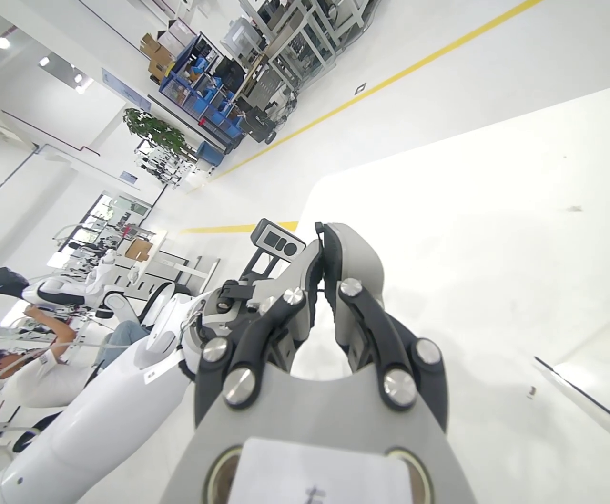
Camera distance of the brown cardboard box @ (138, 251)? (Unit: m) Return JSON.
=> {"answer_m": 2.369}
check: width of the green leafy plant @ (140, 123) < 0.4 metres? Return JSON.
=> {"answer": false}
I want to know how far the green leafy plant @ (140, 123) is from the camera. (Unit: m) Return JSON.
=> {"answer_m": 4.401}
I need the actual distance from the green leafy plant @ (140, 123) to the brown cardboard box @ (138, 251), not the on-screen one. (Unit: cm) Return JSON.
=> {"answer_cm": 365.2}
